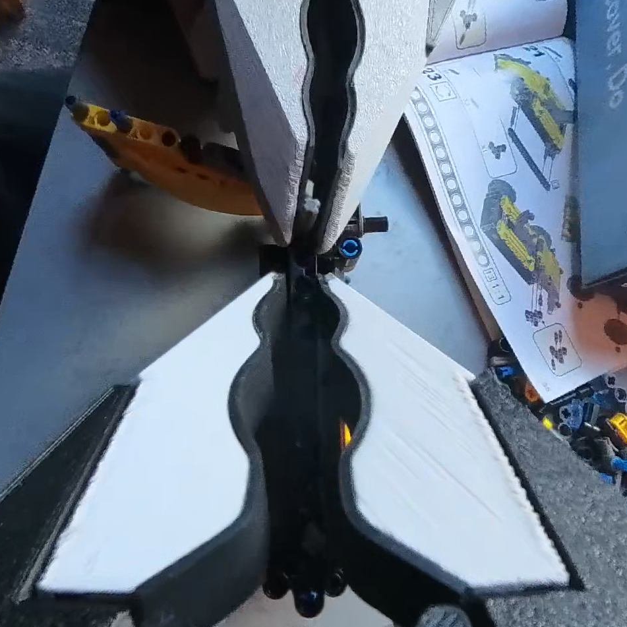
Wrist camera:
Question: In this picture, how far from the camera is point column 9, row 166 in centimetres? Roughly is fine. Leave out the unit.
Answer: 28

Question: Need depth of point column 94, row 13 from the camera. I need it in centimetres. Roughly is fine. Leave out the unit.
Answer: 25

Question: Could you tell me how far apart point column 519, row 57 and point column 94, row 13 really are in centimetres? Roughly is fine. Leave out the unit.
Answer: 22

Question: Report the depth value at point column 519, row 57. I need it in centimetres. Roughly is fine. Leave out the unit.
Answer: 30

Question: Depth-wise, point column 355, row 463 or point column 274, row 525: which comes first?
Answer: point column 355, row 463

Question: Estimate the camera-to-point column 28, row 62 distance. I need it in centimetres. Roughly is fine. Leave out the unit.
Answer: 97

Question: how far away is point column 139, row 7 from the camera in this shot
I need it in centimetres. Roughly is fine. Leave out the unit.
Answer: 26

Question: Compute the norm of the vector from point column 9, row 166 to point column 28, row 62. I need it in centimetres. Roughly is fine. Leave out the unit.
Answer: 86

